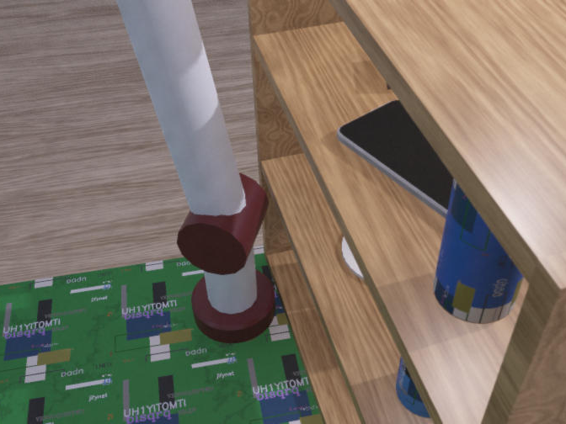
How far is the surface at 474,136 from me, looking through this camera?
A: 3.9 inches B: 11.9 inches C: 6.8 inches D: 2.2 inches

B

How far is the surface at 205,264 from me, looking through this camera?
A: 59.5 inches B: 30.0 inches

B

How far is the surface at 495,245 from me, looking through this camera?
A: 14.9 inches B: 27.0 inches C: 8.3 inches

A

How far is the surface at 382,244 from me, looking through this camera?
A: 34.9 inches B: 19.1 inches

B

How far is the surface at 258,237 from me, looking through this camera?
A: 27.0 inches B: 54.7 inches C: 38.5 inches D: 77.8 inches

D

